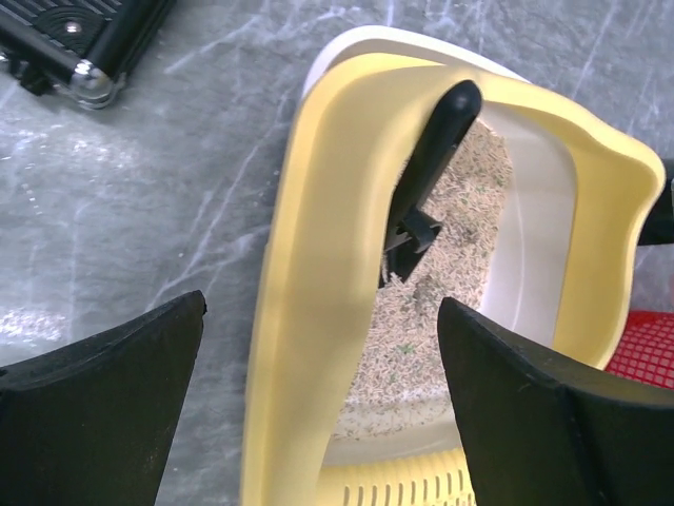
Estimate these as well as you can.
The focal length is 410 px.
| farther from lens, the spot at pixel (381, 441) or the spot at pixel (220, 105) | The spot at pixel (381, 441). |
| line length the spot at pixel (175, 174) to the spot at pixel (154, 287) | 0.081 metres. |
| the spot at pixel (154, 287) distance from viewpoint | 0.293 metres. |
